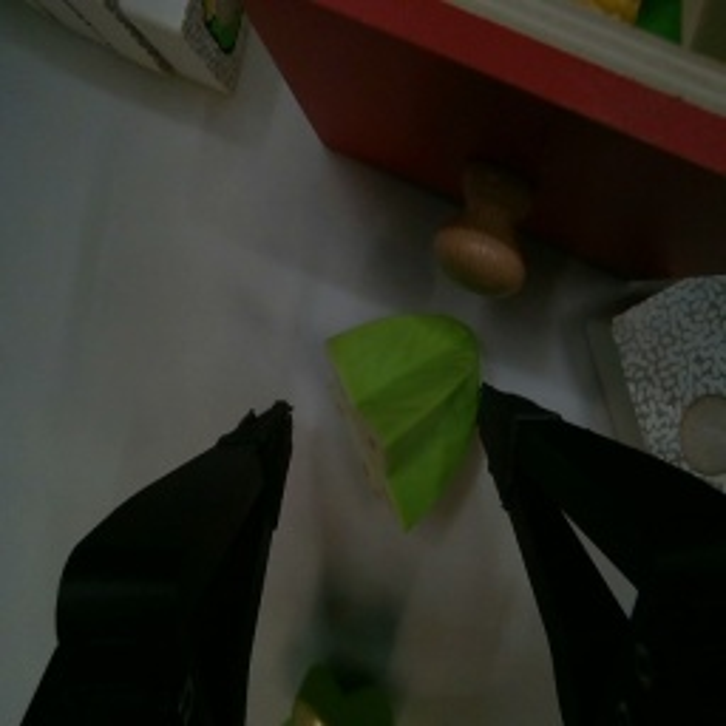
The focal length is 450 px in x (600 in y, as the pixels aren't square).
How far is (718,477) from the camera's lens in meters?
0.134

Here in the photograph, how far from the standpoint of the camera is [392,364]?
13.3 centimetres

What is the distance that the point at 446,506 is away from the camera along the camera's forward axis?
0.158 metres

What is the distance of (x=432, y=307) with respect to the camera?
157 mm

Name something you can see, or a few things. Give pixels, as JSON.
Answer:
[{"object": "red box", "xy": [483, 114]}]

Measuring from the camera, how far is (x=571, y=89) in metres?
0.069

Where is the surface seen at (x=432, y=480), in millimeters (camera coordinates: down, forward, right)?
(26, 134, 21)

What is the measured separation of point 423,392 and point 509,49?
7.4cm

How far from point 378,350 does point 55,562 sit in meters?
0.154

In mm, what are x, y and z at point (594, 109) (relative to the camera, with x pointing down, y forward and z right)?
(-30, 69, 36)

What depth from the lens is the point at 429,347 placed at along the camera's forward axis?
13.6 centimetres

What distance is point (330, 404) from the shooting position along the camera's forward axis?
0.532ft

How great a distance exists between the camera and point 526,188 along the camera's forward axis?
106 mm
